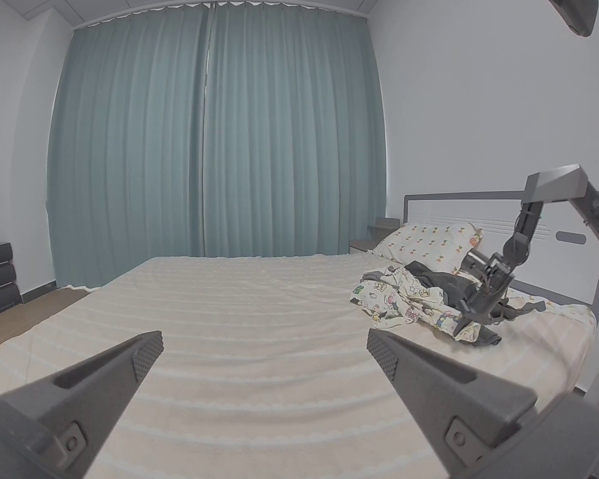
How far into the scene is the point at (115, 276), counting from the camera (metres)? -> 1.51
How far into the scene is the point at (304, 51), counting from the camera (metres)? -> 1.63
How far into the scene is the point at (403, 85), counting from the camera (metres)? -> 1.55
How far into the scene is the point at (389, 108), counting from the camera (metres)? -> 1.80
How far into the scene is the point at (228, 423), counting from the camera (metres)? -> 0.29
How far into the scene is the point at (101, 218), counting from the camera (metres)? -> 1.41
